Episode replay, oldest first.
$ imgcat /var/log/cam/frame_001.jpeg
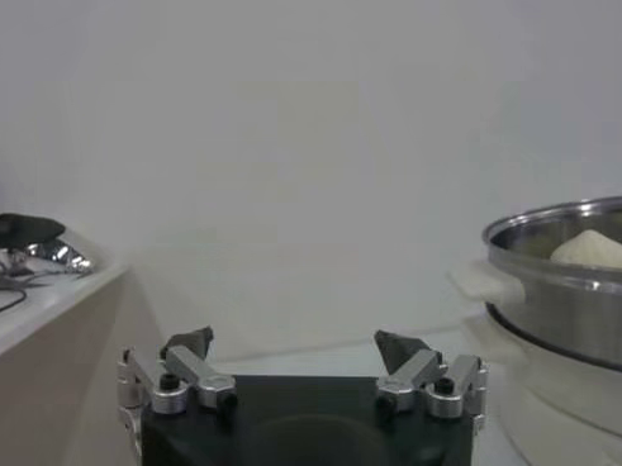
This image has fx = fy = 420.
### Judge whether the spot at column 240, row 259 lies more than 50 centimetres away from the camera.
Yes

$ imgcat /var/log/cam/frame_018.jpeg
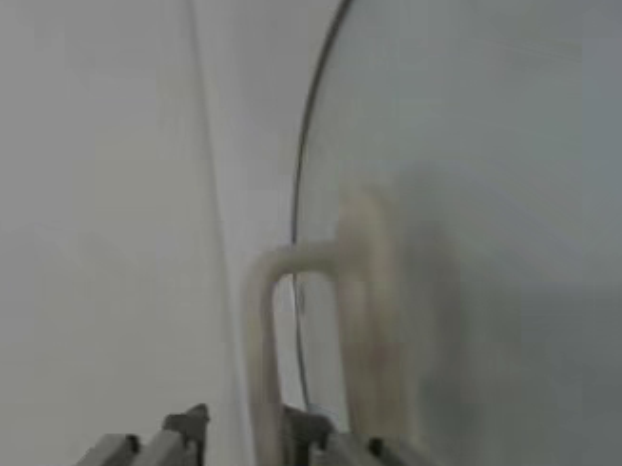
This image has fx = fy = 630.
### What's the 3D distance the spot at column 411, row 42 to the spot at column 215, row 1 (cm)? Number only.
26.9

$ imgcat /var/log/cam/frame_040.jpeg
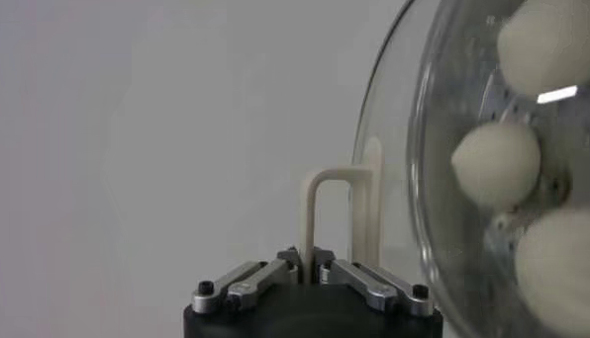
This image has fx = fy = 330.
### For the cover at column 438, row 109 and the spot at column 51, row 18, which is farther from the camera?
spot at column 51, row 18

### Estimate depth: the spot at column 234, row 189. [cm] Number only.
51.8

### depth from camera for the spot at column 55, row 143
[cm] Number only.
53.0

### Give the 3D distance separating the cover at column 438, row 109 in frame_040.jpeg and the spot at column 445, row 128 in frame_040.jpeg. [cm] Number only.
2.1

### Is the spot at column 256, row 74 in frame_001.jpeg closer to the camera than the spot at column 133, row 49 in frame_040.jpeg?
No

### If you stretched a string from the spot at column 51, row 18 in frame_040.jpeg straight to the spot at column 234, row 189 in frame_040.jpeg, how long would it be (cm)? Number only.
42.4

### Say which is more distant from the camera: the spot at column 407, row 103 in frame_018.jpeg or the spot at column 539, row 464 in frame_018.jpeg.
spot at column 407, row 103 in frame_018.jpeg

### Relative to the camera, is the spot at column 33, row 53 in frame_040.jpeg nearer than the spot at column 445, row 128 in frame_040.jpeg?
No

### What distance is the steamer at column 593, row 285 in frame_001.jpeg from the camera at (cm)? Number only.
30.7

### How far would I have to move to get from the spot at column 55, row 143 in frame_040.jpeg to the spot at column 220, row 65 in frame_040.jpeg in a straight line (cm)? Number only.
30.1

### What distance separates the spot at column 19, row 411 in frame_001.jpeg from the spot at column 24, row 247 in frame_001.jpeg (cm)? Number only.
37.7

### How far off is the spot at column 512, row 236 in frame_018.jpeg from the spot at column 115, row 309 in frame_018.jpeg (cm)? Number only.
39.1

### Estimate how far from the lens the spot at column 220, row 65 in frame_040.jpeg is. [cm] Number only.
53.8

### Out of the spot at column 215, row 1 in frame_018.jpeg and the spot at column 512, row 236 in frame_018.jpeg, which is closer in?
spot at column 512, row 236 in frame_018.jpeg

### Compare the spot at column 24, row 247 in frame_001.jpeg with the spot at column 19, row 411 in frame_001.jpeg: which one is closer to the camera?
spot at column 24, row 247 in frame_001.jpeg

